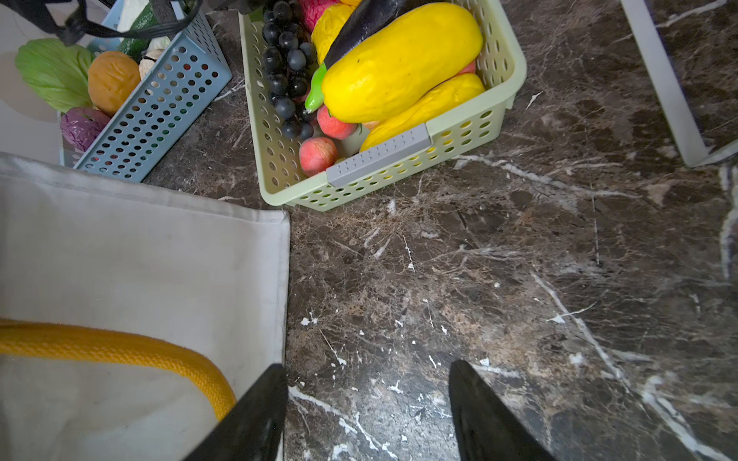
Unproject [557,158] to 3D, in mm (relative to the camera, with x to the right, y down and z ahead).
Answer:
(155, -53, 212)

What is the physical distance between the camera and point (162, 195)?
0.218 m

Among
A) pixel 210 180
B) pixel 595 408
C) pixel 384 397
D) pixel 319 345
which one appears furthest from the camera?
pixel 210 180

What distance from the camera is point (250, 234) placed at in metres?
0.282

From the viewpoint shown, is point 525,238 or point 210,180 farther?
point 210,180

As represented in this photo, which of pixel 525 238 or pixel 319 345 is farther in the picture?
pixel 319 345

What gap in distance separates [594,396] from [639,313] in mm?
62

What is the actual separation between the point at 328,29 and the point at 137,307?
0.273 meters

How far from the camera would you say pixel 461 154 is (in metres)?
0.243

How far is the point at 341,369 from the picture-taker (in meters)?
0.256

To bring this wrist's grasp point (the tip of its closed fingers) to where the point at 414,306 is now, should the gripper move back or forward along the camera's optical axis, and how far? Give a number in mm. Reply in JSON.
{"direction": "forward", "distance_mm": 144}

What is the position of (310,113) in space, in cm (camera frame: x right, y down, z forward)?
(-5.7, -10.5, 25.3)

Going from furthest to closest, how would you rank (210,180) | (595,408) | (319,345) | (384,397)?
(210,180)
(319,345)
(384,397)
(595,408)

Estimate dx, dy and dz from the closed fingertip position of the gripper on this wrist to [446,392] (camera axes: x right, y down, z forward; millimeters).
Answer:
(66, 79, 122)

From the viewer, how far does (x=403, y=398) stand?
0.229 metres

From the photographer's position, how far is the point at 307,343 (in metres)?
0.275

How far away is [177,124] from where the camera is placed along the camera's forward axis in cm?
40.4

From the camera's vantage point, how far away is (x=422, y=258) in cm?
24.2

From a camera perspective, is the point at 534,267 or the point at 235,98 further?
the point at 235,98

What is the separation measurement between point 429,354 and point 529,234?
127 millimetres

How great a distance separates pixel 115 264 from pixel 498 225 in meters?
0.296

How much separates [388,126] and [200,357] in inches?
8.72

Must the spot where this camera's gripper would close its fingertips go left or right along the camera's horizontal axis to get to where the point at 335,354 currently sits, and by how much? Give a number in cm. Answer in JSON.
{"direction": "left", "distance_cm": 3.2}

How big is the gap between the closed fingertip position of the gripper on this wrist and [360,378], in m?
0.175

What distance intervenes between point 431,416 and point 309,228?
0.208 meters

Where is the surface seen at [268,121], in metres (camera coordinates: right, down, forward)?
(-0.099, -0.099, 0.256)

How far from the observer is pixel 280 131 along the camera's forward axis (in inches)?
10.50
